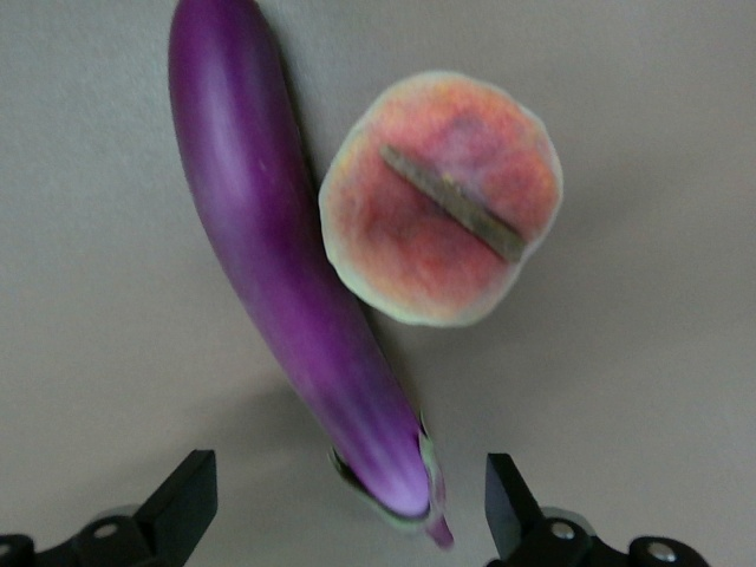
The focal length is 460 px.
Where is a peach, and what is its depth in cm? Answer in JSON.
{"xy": [440, 213], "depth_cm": 13.8}
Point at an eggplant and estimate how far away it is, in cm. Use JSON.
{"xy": [282, 273], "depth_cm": 16.4}
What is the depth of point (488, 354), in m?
0.211
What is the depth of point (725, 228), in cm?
20.6
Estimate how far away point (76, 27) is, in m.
0.162
